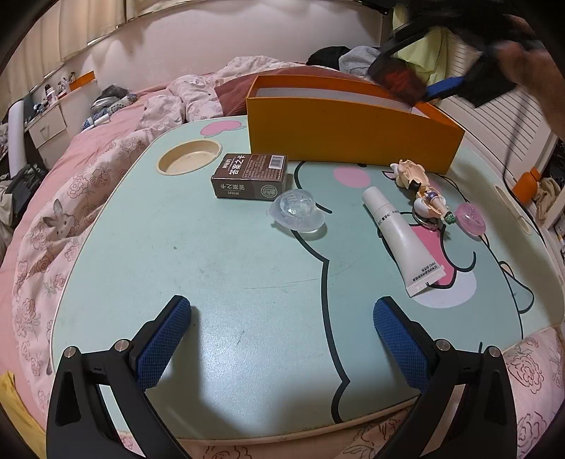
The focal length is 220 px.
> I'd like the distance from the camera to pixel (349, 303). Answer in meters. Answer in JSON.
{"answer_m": 0.115}
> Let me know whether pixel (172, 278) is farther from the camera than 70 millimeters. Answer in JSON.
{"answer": true}
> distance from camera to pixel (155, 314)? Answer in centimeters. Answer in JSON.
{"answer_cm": 10.9}
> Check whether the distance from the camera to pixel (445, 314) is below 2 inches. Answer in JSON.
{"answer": false}
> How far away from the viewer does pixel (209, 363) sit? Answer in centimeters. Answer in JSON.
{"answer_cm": 9.3}
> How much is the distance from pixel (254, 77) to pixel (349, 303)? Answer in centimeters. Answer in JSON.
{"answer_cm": 45.0}
